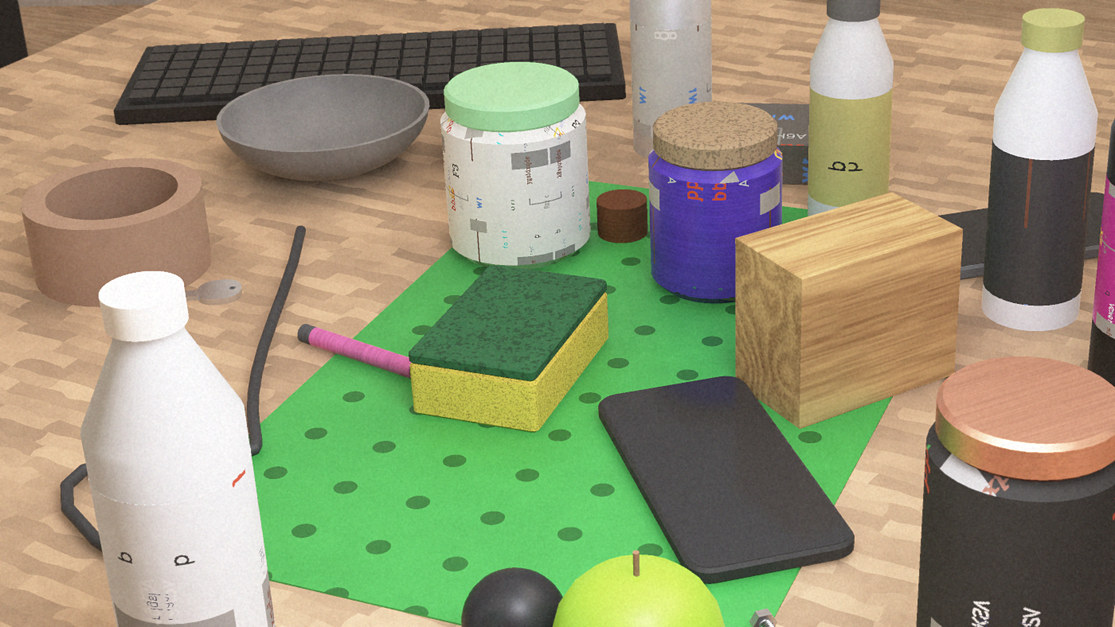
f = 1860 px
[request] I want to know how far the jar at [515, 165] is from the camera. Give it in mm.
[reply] 1032 millimeters
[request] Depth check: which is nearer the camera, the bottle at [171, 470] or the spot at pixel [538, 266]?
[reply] the bottle at [171, 470]
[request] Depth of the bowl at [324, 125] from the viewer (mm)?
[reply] 1264 millimeters
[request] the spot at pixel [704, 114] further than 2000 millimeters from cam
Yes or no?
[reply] no
